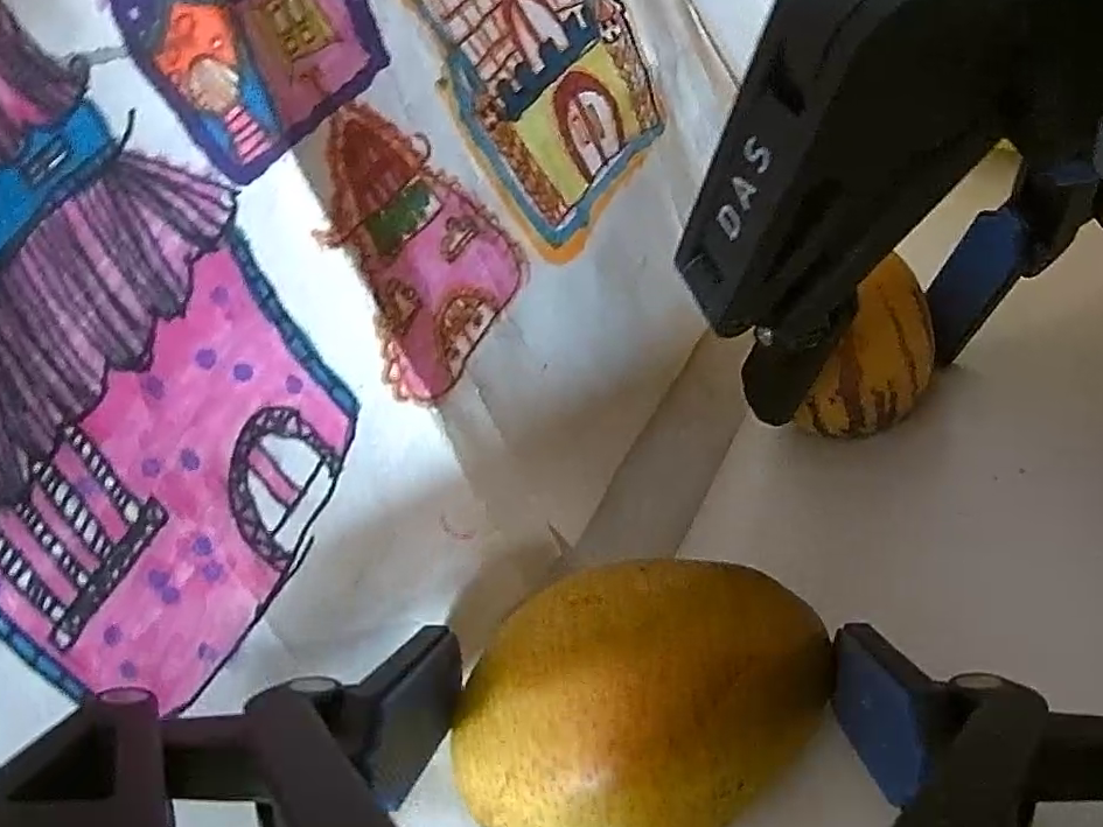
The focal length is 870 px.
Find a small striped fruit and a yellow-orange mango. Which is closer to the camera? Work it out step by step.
Small striped fruit: at (870, 355), depth ≈ 21.1 cm
Yellow-orange mango: at (642, 734), depth ≈ 12.1 cm
Depths: 12.1 < 21.1
Closer to the camera: yellow-orange mango
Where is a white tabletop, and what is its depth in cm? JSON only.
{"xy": [1044, 547], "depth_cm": 17.4}
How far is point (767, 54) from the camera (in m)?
0.117
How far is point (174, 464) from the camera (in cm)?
12.2
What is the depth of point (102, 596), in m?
0.110
